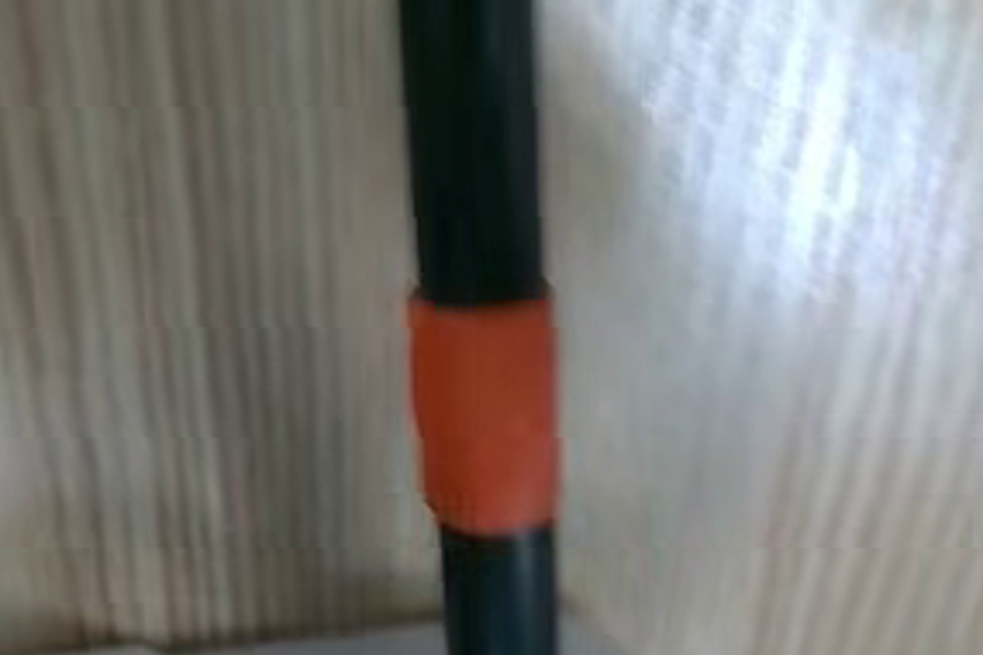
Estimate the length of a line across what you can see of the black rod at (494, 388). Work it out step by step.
Physical span ≈ 1.3 cm
Opposite edges: (410, 393), (558, 385)
Span in the image = sqrt((558 - 410)^2 + (393 - 385)^2) = 148 px
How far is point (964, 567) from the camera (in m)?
0.189
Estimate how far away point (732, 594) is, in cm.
17.7
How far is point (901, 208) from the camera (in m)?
0.154
